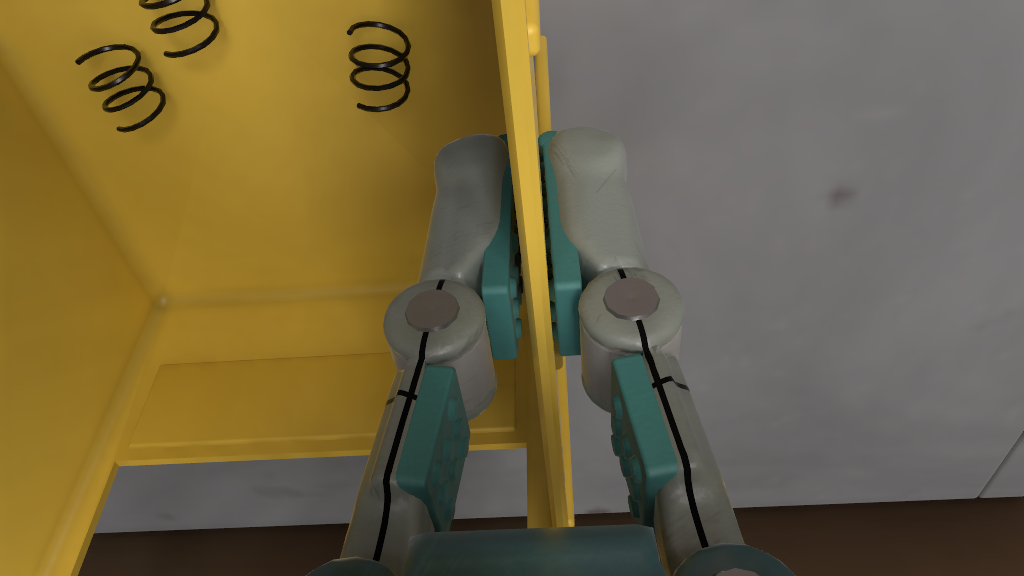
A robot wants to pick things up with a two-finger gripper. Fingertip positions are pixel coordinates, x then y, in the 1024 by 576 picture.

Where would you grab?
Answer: [[308, 47], [454, 60]]

